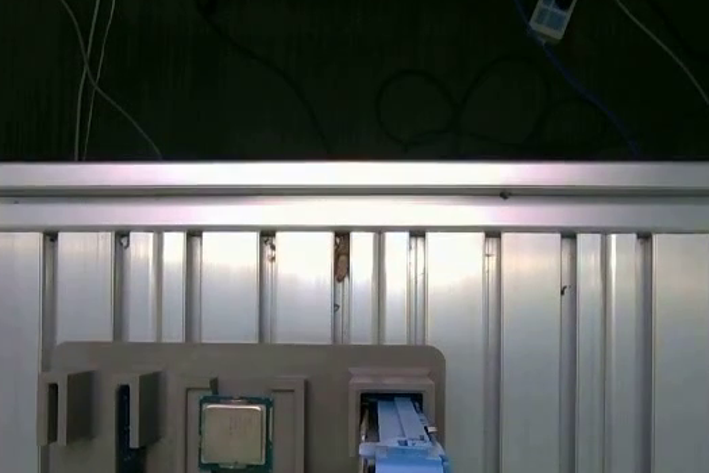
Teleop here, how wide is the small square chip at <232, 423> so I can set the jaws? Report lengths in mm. 34 millimetres
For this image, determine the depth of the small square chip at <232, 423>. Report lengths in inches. 10 inches
